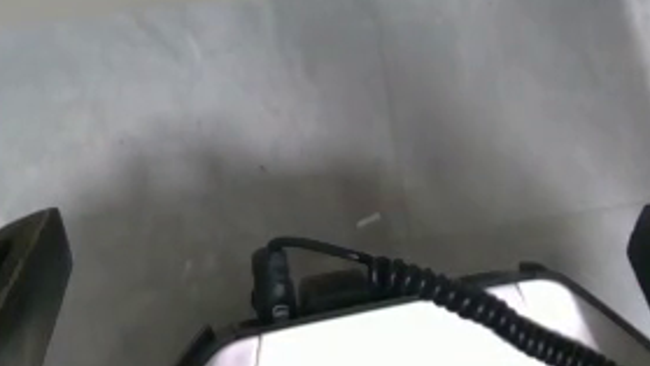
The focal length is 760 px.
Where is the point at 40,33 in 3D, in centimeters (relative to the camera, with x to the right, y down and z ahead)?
(-23.5, -12.2, 63.0)

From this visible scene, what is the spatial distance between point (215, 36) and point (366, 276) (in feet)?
0.89

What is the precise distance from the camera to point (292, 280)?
1.691ft

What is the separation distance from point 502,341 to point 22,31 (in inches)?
17.72

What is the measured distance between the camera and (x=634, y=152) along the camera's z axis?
0.76 m

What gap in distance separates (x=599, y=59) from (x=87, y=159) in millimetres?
481

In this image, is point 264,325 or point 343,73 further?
point 343,73

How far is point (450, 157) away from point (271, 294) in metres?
0.29

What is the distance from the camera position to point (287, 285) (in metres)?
0.50

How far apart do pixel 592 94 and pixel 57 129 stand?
0.49m

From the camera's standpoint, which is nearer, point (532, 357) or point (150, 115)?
point (532, 357)

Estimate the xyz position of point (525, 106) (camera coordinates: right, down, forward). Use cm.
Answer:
(18.7, -7.0, 72.6)

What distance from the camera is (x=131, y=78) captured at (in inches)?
25.59

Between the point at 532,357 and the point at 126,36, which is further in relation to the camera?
the point at 126,36

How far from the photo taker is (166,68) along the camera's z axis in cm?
65.5

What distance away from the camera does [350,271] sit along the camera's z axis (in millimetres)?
521

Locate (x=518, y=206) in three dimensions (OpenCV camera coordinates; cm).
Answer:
(18.7, 2.4, 74.0)

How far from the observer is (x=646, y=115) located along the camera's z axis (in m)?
0.76

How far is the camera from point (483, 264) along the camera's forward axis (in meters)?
0.74

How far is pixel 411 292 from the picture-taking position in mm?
481

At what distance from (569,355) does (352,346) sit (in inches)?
5.54
